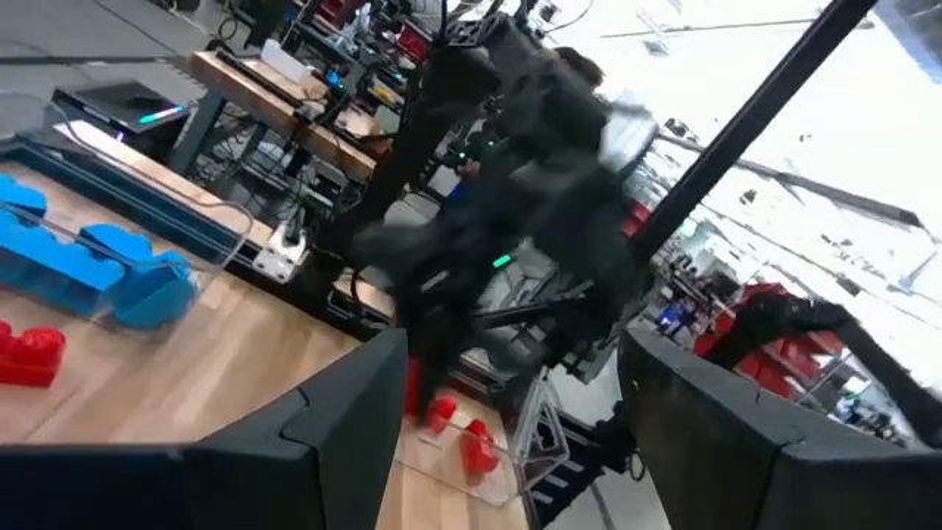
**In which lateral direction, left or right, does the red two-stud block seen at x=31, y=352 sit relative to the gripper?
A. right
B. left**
B

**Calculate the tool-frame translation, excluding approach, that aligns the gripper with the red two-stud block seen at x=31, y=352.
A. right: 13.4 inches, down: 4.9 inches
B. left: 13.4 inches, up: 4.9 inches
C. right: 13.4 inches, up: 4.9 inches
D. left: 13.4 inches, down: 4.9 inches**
D

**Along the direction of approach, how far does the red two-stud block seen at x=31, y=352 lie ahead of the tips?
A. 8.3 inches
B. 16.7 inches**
A

